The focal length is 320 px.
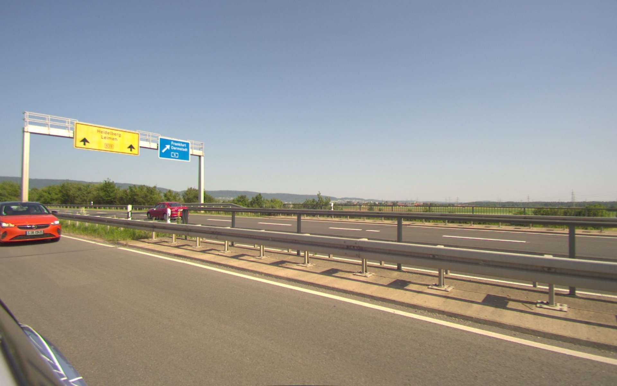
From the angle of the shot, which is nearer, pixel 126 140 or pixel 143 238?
pixel 143 238

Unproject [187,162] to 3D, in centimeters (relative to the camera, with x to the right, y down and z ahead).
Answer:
(-1253, -309, 3467)

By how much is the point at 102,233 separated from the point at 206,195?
29.6m

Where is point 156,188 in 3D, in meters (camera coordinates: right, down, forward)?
(-24.15, -0.58, 52.41)

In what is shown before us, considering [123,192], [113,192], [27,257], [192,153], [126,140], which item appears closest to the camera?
[27,257]

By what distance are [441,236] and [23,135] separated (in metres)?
29.6

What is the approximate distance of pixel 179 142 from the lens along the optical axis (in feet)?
111

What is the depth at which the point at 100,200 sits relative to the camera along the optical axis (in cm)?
5953

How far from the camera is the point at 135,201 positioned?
52.4 m

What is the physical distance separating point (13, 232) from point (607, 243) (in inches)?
862

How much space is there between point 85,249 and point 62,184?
8146cm

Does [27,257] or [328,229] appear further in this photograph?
[328,229]

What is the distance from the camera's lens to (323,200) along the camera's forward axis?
33.2 metres

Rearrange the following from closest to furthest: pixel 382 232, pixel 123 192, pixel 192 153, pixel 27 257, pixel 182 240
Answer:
pixel 27 257 < pixel 182 240 < pixel 382 232 < pixel 192 153 < pixel 123 192

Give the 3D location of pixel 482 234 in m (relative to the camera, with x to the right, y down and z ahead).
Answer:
(8.23, 1.89, 14.74)

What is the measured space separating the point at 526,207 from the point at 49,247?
20.9m

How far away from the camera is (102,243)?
10990 millimetres

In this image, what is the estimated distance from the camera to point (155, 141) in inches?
1292

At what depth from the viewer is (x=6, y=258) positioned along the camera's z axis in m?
8.17

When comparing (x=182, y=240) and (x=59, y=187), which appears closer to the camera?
(x=182, y=240)

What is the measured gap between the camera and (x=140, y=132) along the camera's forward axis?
101ft

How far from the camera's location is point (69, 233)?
14.4 m

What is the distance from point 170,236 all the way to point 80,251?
98.6 inches
